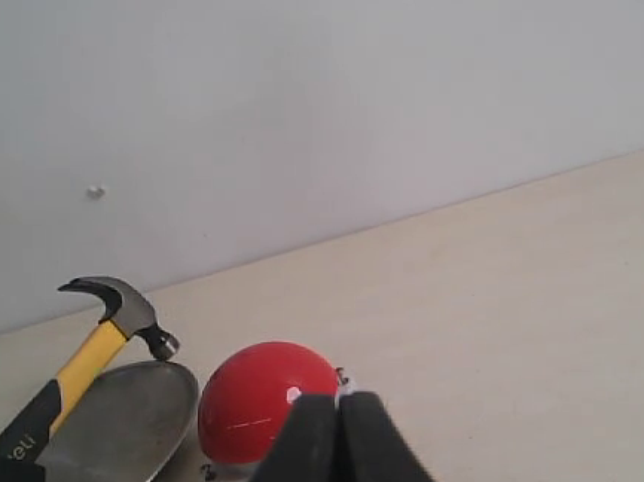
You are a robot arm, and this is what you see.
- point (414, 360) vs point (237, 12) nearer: point (414, 360)
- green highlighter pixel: no green highlighter in this image
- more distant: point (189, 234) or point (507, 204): point (189, 234)
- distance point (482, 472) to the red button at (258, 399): 13.1 cm
